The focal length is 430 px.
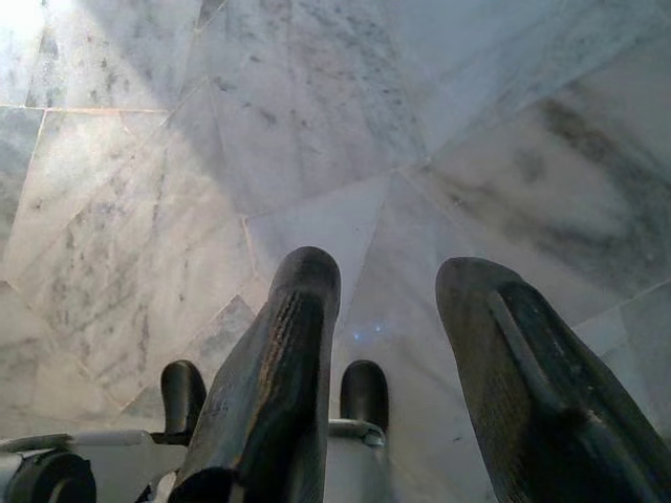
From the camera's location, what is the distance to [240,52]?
0.712m

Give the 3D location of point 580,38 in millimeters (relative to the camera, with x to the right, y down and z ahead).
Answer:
(367, -318, 634)

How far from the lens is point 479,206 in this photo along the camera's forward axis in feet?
2.075

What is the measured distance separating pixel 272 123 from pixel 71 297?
1.492ft

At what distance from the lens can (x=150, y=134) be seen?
72.6 cm

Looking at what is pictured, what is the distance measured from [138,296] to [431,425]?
1.669ft

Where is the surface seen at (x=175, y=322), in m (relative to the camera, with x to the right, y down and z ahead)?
(-0.262, 0.119, 0.691)

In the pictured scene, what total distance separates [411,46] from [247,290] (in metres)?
0.466

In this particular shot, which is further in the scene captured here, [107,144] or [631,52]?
[107,144]

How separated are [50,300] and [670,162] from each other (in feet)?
3.293

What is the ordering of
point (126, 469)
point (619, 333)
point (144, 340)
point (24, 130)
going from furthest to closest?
point (24, 130)
point (144, 340)
point (619, 333)
point (126, 469)

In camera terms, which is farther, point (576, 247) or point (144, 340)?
point (144, 340)

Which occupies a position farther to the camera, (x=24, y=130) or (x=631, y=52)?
(x=24, y=130)

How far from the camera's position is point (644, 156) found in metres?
0.608

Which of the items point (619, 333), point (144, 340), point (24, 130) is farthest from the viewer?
point (24, 130)

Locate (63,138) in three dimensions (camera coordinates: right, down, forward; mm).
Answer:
(-487, -197, 752)

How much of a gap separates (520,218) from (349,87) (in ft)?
1.094

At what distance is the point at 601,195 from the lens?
0.612 meters

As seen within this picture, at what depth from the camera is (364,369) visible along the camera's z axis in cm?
62.3

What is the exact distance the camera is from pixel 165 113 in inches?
28.55

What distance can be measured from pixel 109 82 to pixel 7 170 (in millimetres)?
248

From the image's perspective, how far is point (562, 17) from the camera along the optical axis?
640mm

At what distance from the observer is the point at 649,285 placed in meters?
0.593
